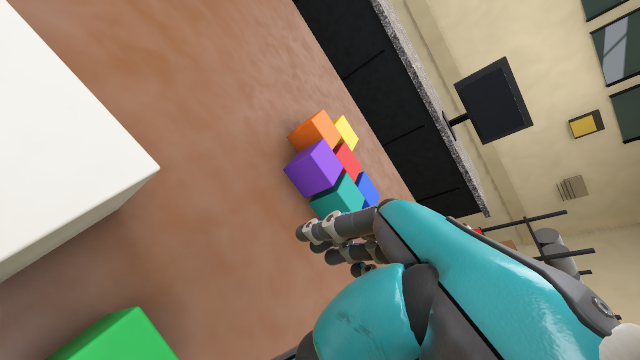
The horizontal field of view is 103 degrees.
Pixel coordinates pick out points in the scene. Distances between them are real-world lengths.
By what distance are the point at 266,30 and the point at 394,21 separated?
1.976m

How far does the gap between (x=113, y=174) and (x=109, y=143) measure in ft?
0.057

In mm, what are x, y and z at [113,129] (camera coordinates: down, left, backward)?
(-27, 111, -137)

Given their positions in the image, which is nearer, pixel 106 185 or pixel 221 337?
pixel 106 185

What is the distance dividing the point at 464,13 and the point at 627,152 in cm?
306.9

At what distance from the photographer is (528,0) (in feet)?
10.444

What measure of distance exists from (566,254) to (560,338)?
11.554 ft

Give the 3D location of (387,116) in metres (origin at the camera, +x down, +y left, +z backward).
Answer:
(-0.539, -0.573, -2.166)

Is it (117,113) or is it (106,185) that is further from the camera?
(117,113)

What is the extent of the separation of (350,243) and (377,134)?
224.3cm

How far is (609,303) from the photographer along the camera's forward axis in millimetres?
3484

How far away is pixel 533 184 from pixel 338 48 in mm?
4260

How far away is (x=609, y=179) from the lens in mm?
3879

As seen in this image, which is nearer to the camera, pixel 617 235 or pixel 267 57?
pixel 267 57

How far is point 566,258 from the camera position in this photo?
257.1 cm

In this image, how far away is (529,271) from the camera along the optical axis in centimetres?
4.5

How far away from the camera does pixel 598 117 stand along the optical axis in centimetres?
351.1

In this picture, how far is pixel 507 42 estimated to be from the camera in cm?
345.5

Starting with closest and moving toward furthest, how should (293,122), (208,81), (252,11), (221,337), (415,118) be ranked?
(221,337) < (208,81) < (293,122) < (252,11) < (415,118)

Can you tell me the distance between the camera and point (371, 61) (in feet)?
6.523

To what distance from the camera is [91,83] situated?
0.211 meters

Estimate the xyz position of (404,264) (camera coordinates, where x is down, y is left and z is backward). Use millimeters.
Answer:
(21, -21, -62)

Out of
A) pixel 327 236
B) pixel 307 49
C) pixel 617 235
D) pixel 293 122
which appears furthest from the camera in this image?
pixel 617 235
